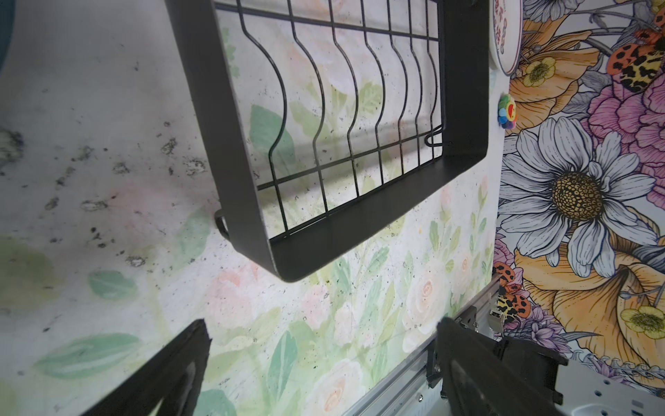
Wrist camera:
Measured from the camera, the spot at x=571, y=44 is 52.6 cm away.
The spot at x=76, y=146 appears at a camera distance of 10.7 cm.
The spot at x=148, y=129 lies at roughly 12.3 cm from the camera.
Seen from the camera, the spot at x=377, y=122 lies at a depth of 23.4 cm.
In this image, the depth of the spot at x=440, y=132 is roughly 29.1 cm.
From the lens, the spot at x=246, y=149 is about 8.0 cm away.
